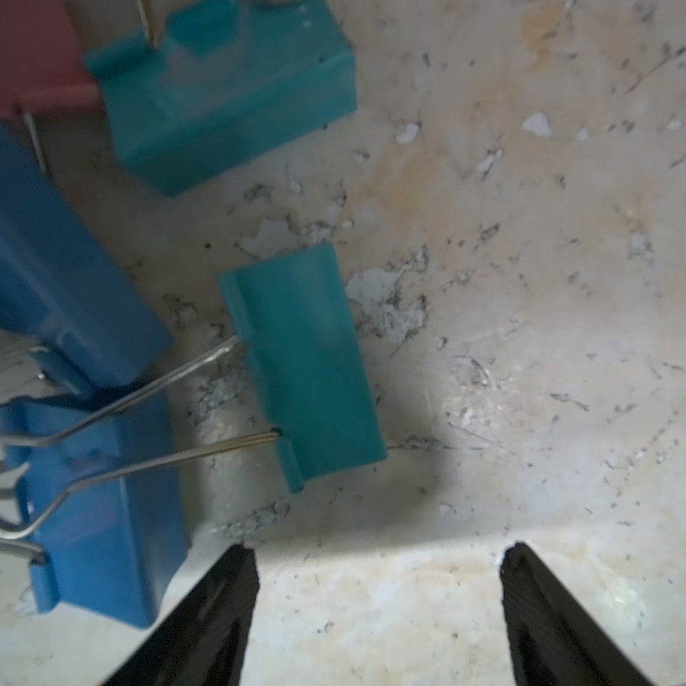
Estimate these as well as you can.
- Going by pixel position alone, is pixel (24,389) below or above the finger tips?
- Above
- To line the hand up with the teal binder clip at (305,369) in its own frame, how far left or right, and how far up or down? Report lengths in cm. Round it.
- 2 centimetres to the left; 4 centimetres up
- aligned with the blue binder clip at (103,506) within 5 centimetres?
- No
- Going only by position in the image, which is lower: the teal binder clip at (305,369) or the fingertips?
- The fingertips
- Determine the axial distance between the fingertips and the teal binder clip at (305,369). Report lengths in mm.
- ~20 millimetres
